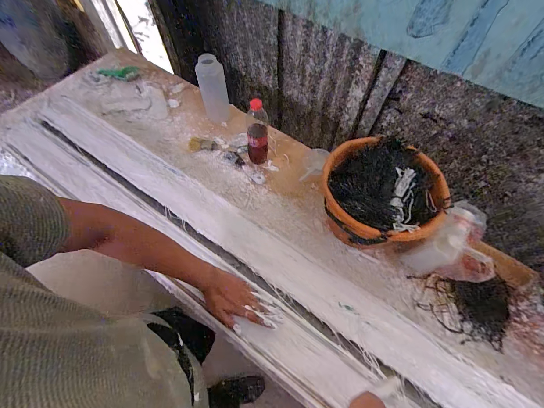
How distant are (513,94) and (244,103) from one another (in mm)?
1418

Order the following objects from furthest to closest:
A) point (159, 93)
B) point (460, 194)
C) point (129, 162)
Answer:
point (460, 194) > point (159, 93) > point (129, 162)

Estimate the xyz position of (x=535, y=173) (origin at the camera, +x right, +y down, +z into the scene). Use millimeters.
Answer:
(988, -113, 991)

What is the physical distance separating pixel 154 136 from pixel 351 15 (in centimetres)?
85.1

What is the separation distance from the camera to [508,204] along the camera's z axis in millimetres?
1125

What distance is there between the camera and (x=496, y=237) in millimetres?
1227

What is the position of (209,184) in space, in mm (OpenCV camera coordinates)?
(-190, -61, 808)

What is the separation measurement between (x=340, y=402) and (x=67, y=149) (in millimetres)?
980

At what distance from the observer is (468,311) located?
65.8 cm

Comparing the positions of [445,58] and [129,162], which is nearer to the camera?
[129,162]

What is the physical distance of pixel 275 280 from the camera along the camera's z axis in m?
0.640

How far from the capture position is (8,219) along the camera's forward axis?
319 millimetres

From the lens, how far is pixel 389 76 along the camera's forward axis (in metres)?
1.027

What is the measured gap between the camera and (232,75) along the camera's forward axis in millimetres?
1659

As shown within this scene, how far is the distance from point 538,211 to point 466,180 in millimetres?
278

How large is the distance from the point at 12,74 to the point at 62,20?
0.604 metres

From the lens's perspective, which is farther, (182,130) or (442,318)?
(182,130)

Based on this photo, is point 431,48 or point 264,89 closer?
point 431,48

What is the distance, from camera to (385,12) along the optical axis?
0.906m

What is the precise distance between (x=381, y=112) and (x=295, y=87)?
0.495m

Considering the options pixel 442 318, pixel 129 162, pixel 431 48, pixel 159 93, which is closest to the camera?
pixel 442 318

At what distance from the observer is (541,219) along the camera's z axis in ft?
3.554

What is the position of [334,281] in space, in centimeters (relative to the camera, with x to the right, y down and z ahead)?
(15.2, 18.9, 64.1)
